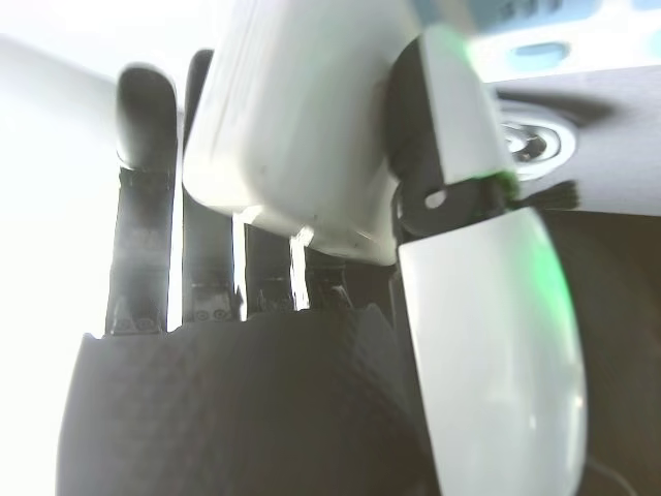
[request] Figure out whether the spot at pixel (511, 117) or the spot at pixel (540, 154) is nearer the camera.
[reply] the spot at pixel (511, 117)
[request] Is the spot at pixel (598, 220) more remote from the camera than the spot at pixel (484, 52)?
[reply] yep
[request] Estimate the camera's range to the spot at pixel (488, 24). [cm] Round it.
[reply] 10 centimetres
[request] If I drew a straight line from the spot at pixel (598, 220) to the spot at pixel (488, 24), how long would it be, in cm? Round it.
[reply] 52 centimetres
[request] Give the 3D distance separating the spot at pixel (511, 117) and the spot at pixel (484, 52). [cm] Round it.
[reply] 9 centimetres
